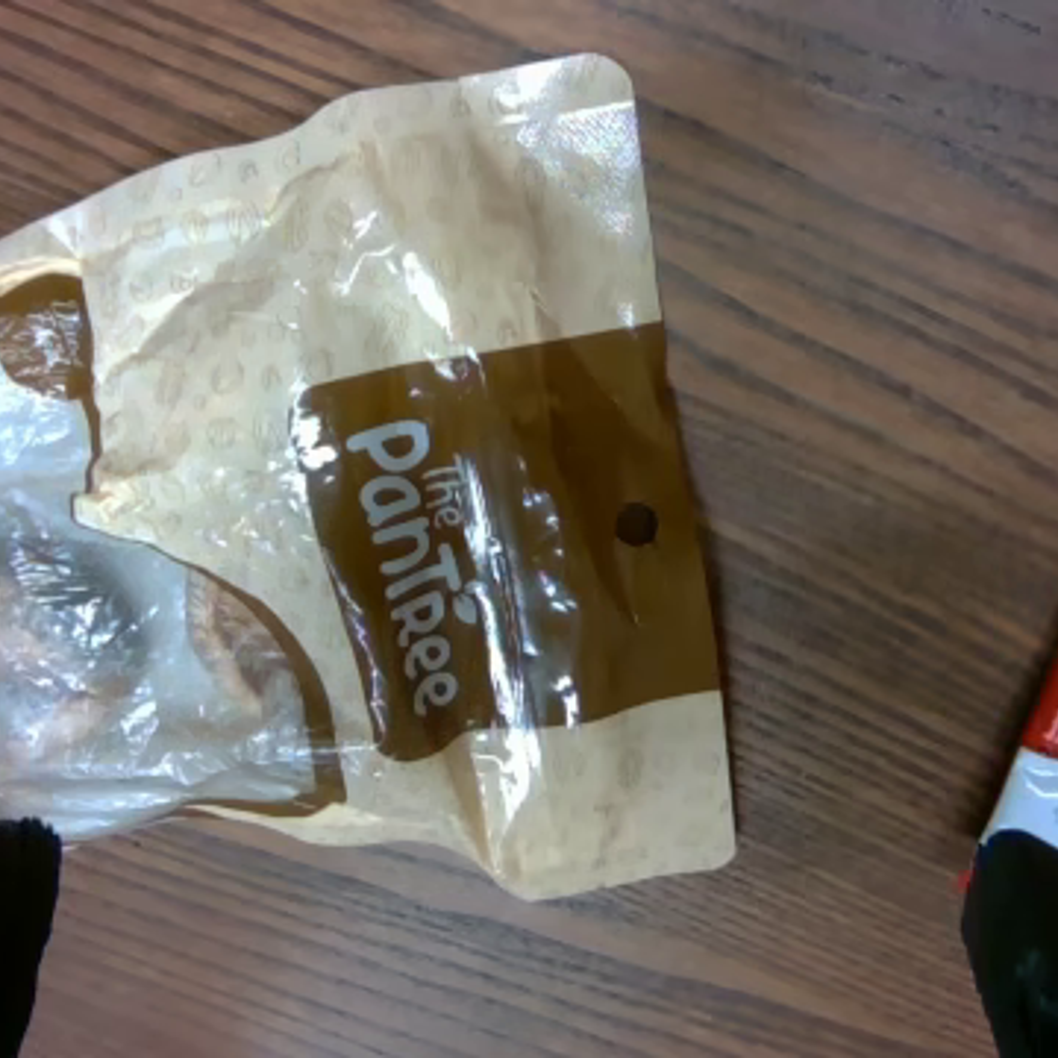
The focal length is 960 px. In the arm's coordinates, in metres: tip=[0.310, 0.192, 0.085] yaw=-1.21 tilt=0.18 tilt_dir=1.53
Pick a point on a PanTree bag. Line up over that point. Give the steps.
PanTree bag: pixel (380, 559)
Going straight down, the gripper lands at: (591, 572)
Gap right in the picture ≈ -0.035 m
Gap up in the picture ≈ 0.004 m
Picture right, in the arm's axes = (cos(yaw), sin(yaw)) = (cos(-1.21), sin(-1.21)) = (0.353, -0.936)
Picture up, in the arm's axes = (-sin(yaw), cos(yaw)) = (0.936, 0.353)
Move = gap right * picture right + gap up * picture up = -0.035 * (0.353, -0.936) + 0.004 * (0.936, 0.353) = (-0.009, 0.034) m
New position = tip + move = (0.310, 0.192) + (-0.009, 0.034) = (0.301, 0.226) m
Distance to move = sqrt((-0.009)^2 + 0.034^2) = 0.035 m
Lined up before the move (within 0.02 m)? 0.035 >= 0.02, so no
